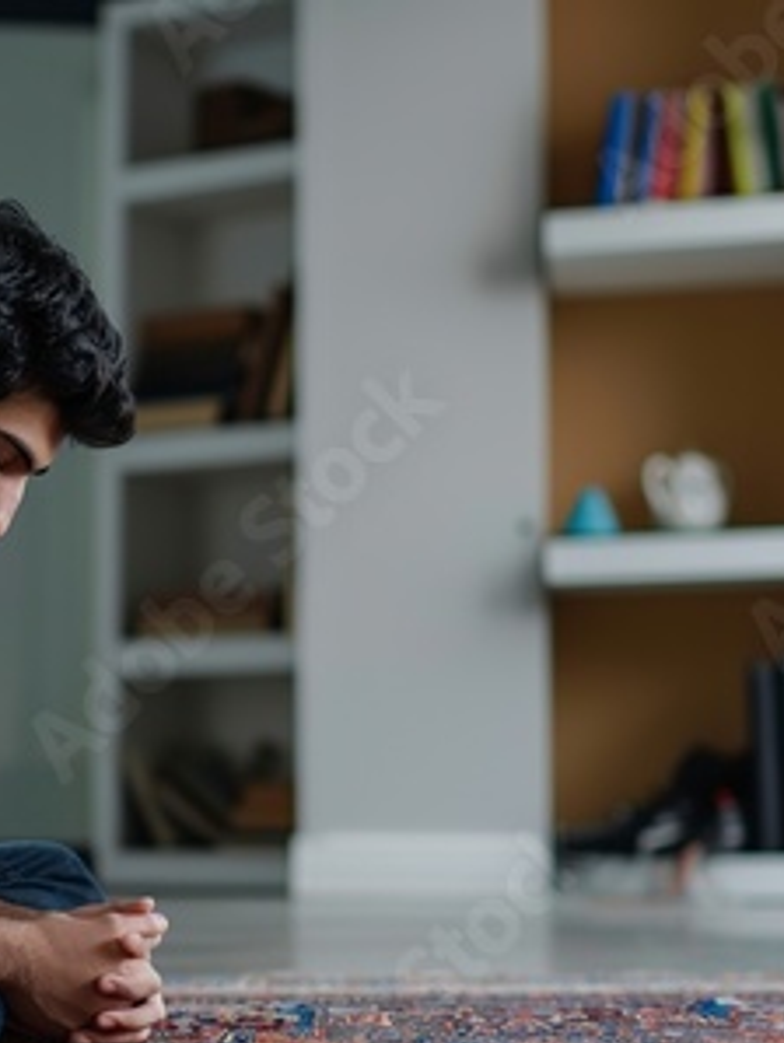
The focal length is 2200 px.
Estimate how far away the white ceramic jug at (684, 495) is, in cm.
456.2
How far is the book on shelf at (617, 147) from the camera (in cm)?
462.1
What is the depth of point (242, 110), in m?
5.297
